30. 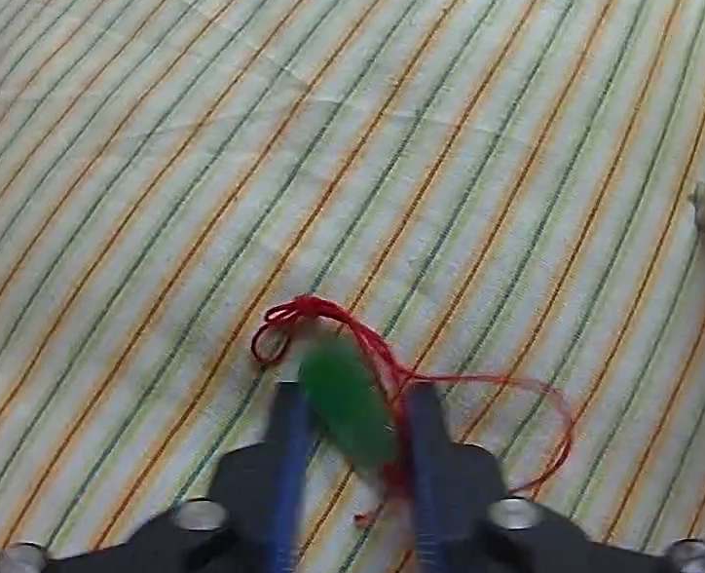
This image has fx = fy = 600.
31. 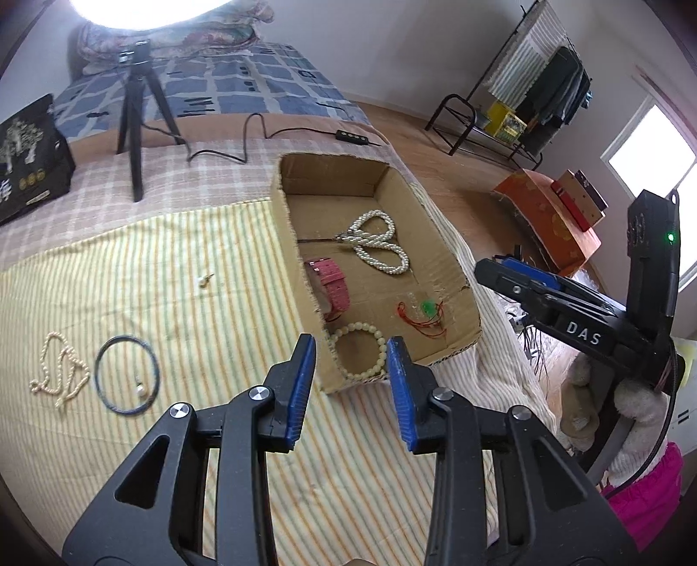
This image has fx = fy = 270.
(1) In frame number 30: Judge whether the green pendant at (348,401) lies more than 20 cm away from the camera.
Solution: no
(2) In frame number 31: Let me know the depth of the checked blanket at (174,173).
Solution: 28.7 cm.
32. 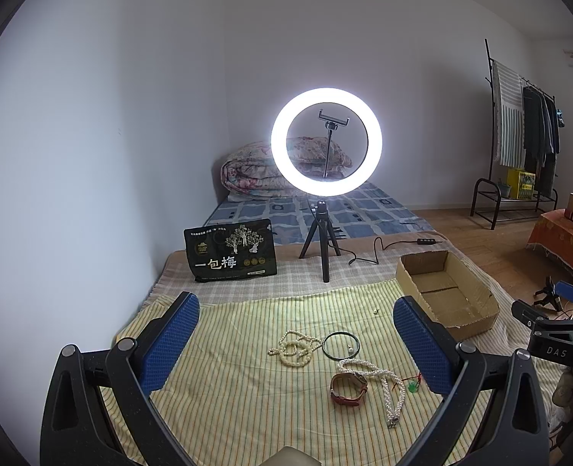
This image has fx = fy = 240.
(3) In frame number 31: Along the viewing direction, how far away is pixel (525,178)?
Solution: 125.5 cm from the camera.
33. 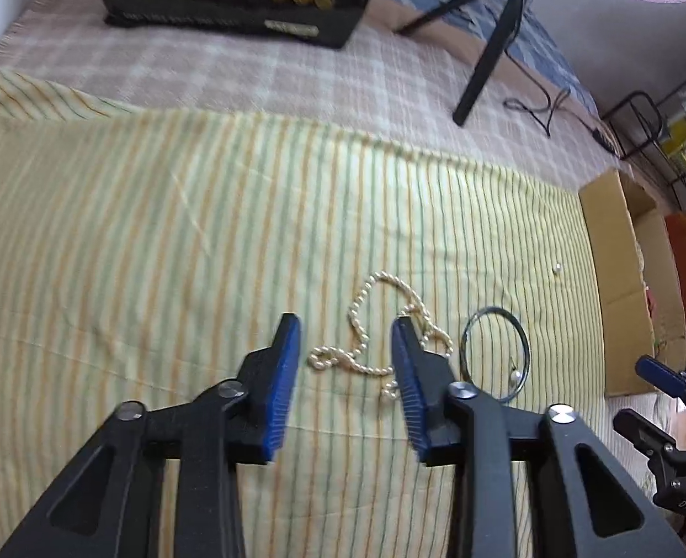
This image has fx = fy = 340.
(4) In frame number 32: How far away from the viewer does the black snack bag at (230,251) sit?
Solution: That's 60.2 cm.
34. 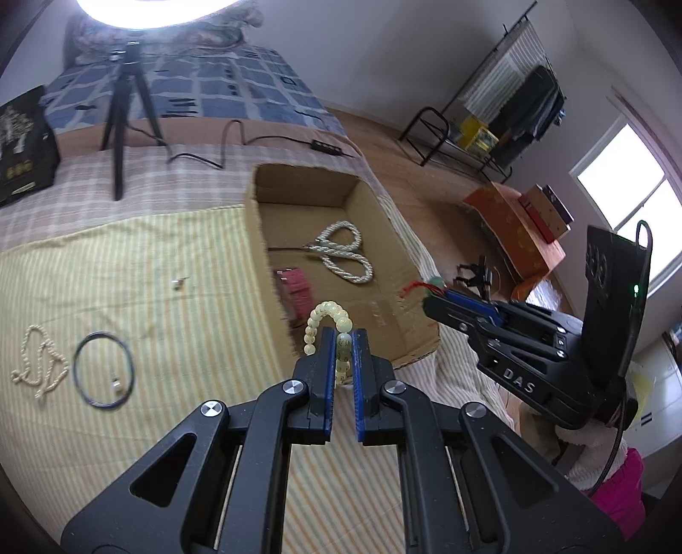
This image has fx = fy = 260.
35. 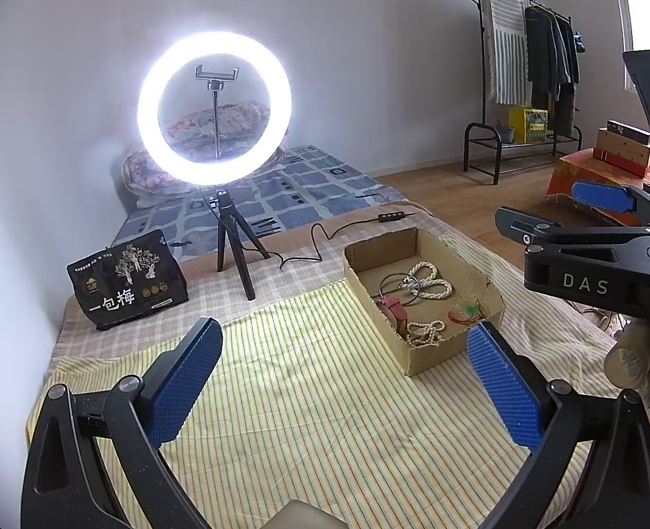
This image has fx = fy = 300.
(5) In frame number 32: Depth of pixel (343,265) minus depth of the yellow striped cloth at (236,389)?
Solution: My estimate is 32.6 cm.
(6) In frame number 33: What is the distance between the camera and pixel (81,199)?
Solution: Looks like 14.6 cm.
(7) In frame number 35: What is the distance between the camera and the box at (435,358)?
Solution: I'd say 35.6 cm.
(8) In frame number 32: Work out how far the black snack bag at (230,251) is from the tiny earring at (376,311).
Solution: Close to 38.6 cm.
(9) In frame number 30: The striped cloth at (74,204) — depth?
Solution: Its depth is about 13.6 cm.
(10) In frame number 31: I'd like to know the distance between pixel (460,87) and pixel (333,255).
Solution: 221.4 cm or so.
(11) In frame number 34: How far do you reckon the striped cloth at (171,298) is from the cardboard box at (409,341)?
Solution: About 27.1 cm, straight-line.
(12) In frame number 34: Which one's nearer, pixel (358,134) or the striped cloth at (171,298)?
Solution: Pretty sure it's the striped cloth at (171,298).
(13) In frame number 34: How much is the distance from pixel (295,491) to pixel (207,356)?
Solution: My estimate is 14.8 cm.
